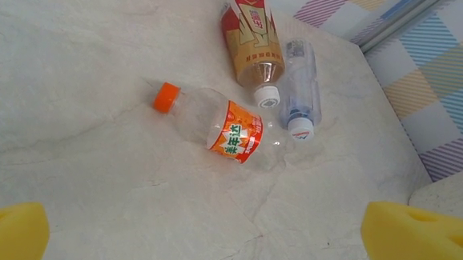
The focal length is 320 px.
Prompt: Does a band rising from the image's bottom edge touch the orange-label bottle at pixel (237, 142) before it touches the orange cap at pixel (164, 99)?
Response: Yes

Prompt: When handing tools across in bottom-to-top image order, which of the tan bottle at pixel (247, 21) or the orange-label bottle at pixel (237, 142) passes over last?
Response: The tan bottle

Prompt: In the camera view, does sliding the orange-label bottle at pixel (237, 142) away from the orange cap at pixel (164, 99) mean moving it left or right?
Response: Right

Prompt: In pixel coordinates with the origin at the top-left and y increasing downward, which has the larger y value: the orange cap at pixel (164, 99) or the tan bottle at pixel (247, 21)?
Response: The orange cap

